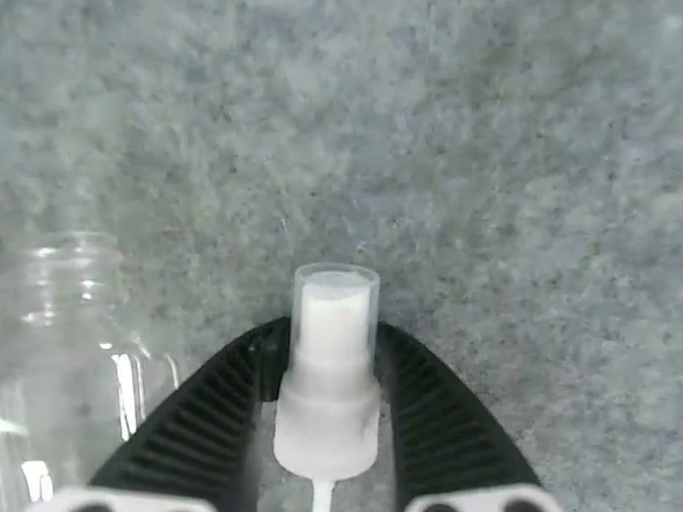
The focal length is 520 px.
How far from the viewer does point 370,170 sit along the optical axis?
4.65 inches

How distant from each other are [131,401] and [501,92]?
0.114 meters

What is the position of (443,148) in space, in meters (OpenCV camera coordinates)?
(0.023, -0.024, 0.117)

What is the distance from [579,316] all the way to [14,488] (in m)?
0.149

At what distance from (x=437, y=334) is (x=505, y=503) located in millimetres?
54

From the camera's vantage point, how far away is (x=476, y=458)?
8.8 centimetres

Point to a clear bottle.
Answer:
(60, 322)

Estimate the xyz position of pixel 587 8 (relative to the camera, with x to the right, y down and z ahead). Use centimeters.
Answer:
(5.3, -5.4, 11.2)

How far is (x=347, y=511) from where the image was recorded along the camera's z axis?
0.141 metres

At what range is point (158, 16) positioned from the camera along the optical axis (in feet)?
0.373

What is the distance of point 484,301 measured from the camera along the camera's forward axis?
126 millimetres

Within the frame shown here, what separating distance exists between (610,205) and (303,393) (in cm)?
8.4

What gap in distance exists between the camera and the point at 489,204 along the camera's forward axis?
0.394 feet

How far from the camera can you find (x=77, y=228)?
124 mm

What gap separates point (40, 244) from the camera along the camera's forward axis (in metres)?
0.124
